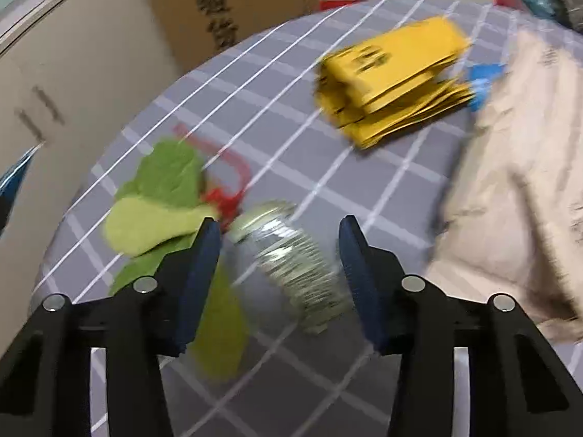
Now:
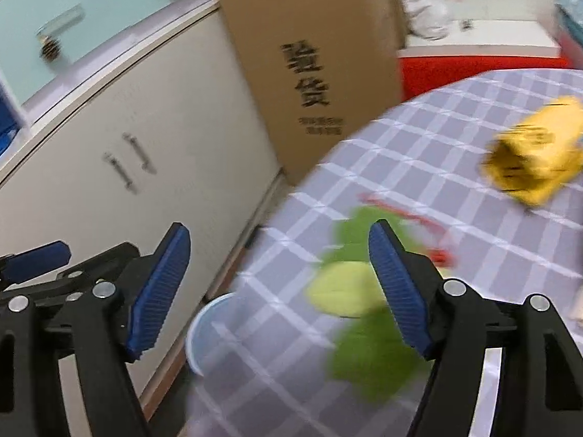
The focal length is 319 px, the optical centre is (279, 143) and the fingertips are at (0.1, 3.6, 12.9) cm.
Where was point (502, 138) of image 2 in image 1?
[326, 61]
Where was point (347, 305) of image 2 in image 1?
[127, 243]
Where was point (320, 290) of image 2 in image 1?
[110, 227]
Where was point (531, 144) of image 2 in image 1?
[358, 67]
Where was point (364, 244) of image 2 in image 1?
[149, 178]
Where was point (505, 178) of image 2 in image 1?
[337, 110]
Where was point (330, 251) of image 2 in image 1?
[125, 186]
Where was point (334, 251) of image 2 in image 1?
[127, 186]
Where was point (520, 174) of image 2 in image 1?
[349, 105]
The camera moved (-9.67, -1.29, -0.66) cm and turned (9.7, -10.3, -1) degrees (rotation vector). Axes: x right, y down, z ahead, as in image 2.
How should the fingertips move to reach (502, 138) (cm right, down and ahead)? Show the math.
Match in image 1: (326, 61)
Lens distortion: too large to triangulate
Depth by eye ≈ 18.2 cm
Right of the camera ≈ 15.5 cm
Down from the camera ≈ -0.3 cm
Offset = (right, down, depth) - fingertips = (15.5, -0.3, 18.2) - (0.1, 3.6, 12.9) = (15.4, -3.9, 5.3) cm
Between the fingers? no
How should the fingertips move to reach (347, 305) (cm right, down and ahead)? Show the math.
Match in image 1: (127, 243)
Lens distortion: too large to triangulate
Depth by eye ≈ 16.5 cm
Right of the camera ≈ 4.0 cm
Down from the camera ≈ 9.4 cm
Offset = (right, down, depth) - fingertips = (4.0, 9.4, 16.5) - (0.1, 3.6, 12.9) = (3.9, 5.8, 3.6) cm
Between the fingers? no
